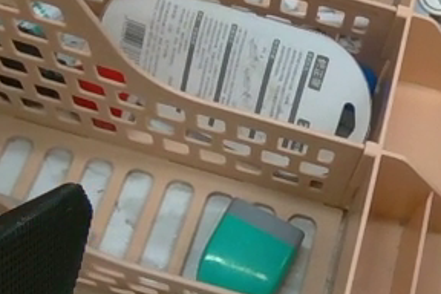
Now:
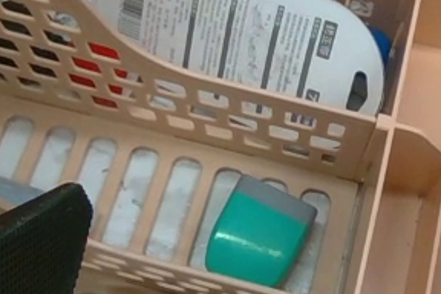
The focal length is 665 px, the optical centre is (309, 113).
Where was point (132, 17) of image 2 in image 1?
[133, 46]
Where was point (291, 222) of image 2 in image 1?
[279, 245]
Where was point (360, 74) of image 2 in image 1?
[348, 106]
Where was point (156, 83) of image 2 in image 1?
[157, 107]
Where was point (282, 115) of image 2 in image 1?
[275, 141]
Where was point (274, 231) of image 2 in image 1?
[262, 254]
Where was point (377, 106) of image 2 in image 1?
[364, 136]
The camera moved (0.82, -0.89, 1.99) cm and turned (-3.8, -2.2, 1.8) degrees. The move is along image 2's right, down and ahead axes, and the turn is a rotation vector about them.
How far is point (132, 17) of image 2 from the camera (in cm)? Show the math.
Match in image 1: (133, 46)
Lens distortion: small
With the camera's turn undone = (133, 46) rotated by (3.8, 2.2, -1.8) degrees = (156, 7)
Shift in x = 156 - 132 = 24 px
Pixels from centre = 156 - 309 = -153 px
Depth = (focal length * move right - pixels from centre * move ahead) / shift = (665 * 0.82 - (-153) * 1.99) / 24 = (545.3 - (-304.47)) / 24 = 849.77 / 24 = 35.4 cm
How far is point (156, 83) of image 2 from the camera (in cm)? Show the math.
Match in image 1: (157, 107)
Lens distortion: small
With the camera's turn undone = (157, 107) rotated by (3.8, 2.2, -1.8) degrees = (182, 67)
Shift in x = 182 - 156 = 26 px
Pixels from centre = 182 - 309 = -127 px
Depth = (focal length * move right - pixels from centre * move ahead) / shift = (665 * 0.82 - (-127) * 1.99) / 26 = (545.3 - (-252.73)) / 26 = 798.03 / 26 = 30.7 cm
